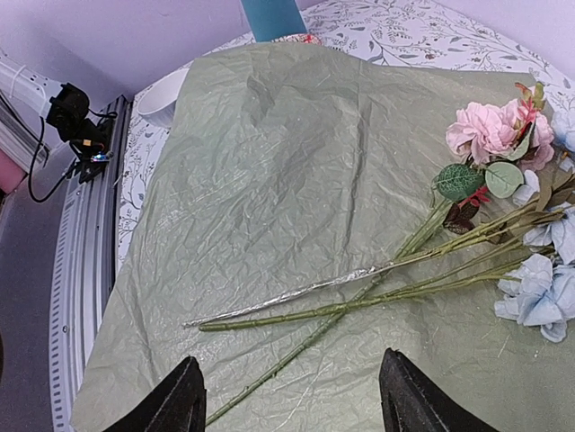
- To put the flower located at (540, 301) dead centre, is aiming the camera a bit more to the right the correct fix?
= yes
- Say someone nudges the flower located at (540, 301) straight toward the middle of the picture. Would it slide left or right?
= left
